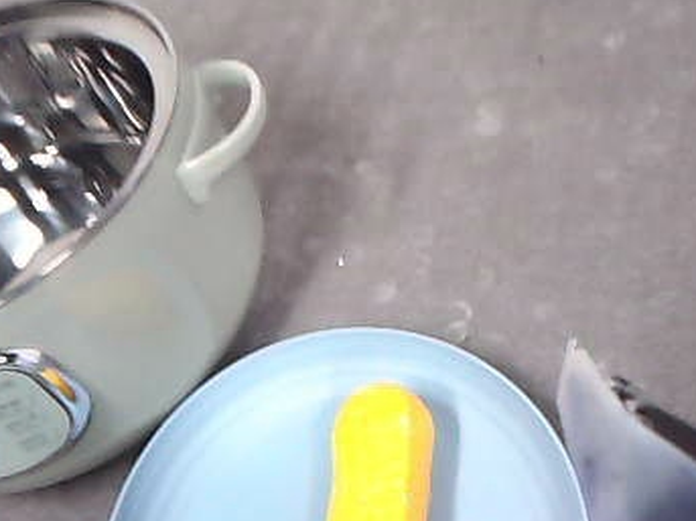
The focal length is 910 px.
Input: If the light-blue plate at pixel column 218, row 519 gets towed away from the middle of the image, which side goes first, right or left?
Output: left
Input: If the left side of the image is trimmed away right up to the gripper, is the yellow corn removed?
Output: no
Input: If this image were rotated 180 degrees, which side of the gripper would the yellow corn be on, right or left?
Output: left
